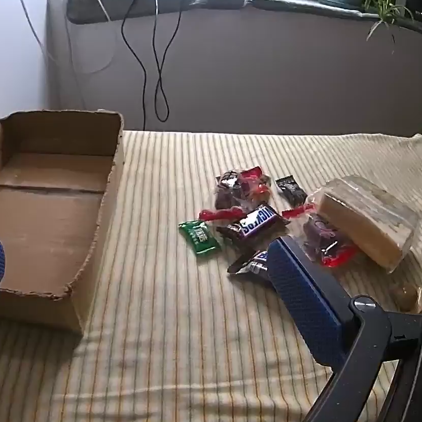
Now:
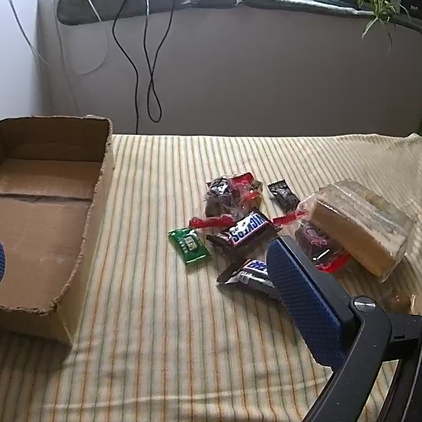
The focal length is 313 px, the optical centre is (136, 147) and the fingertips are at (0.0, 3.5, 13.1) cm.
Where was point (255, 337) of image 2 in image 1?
[265, 327]
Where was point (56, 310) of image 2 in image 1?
[69, 295]
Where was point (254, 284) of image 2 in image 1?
[264, 274]
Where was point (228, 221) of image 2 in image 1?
[238, 213]
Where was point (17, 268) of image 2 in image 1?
[27, 259]
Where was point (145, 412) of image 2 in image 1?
[156, 402]
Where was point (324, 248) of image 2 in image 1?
[332, 240]
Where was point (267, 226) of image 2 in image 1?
[276, 219]
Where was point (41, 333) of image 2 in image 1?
[52, 322]
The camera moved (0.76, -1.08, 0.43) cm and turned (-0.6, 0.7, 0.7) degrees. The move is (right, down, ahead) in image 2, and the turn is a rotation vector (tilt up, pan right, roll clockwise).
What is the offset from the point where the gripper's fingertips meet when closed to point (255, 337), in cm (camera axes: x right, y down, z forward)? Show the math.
Same point in image 1: (265, 327)
Lens distortion: too large to triangulate
Estimated depth ≈ 19.6 cm
Right of the camera ≈ 9.1 cm
Down from the camera ≈ 14.6 cm
Offset = (right, down, depth) - fingertips = (9.1, 14.6, 19.6) - (0.0, 3.5, 13.1) = (9.1, 11.1, 6.5) cm
Between the fingers? no
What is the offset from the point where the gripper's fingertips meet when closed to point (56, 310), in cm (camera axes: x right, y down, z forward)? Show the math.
Same point in image 1: (69, 295)
Lens distortion: too large to triangulate
Estimated depth ≈ 16.6 cm
Right of the camera ≈ -4.9 cm
Down from the camera ≈ 9.8 cm
Offset = (right, down, depth) - fingertips = (-4.9, 9.8, 16.6) - (0.0, 3.5, 13.1) = (-4.9, 6.3, 3.5) cm
Between the fingers? no
